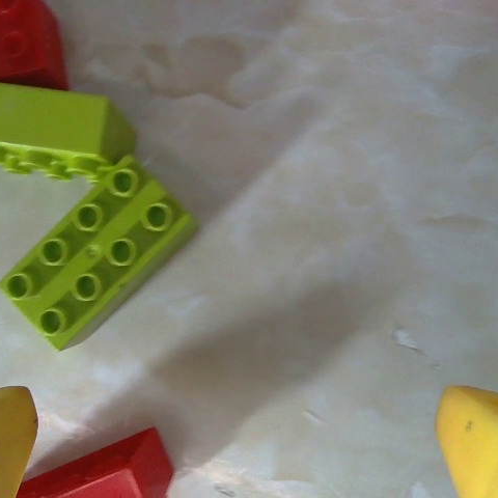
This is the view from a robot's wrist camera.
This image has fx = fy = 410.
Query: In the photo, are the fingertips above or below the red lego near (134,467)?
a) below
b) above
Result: b)
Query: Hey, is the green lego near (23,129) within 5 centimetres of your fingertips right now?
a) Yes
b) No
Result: b)
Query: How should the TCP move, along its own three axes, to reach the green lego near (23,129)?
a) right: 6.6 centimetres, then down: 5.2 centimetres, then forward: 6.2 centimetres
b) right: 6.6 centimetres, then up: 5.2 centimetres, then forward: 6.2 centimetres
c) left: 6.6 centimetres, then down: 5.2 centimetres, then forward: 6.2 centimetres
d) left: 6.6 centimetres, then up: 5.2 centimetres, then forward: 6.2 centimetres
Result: d)
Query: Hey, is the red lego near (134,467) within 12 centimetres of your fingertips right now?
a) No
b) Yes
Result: b)
